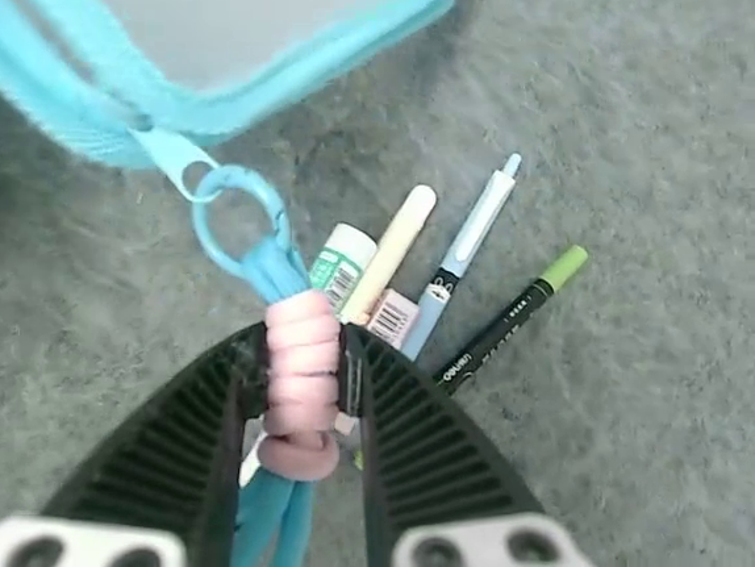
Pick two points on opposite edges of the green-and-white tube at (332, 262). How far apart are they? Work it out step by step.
True size ≈ 1.9 cm
Edge pixels: (318, 253), (359, 278)
Apparent size = √((359 - 318)² + (278 - 253)²) = 48 px
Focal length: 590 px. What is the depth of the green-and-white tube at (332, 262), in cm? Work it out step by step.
Depth = focal length × true size / apparent size = 590 × 1.9 / 48 = 23.4 cm
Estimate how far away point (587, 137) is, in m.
0.289
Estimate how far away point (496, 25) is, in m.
0.282
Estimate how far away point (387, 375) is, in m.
0.114
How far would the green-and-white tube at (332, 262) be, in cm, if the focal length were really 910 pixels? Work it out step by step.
Depth = focal length × true size / apparent size = 910 × 1.9 / 48 = 36.0 cm
